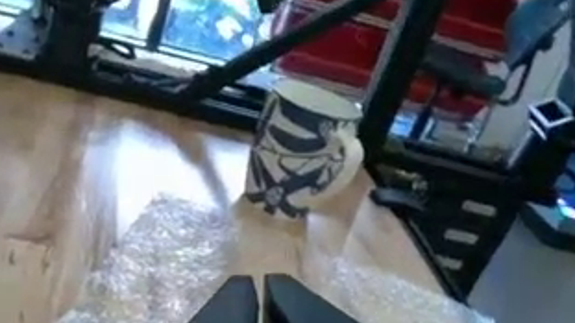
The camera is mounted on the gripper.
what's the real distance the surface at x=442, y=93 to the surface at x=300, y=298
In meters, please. Estimated: 2.50 m.
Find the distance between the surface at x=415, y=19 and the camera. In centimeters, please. Approximately 68 cm.
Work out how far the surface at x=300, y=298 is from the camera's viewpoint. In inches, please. Its depth is about 4 in.
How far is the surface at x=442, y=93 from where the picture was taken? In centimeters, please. I'd say 250 cm.
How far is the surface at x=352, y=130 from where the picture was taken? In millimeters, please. Around 506 mm.
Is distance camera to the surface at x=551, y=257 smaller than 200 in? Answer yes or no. Yes
